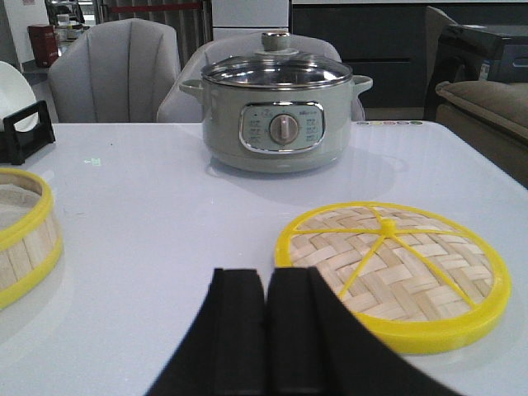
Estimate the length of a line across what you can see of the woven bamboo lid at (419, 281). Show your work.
True size ≈ 21.3 cm
Endpoints: (319, 209), (488, 330)
Size in the image = √((488 - 319)² + (330 - 209)²) = 208 px
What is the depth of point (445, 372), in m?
0.305
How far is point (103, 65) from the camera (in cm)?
145.0
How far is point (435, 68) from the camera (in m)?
2.181
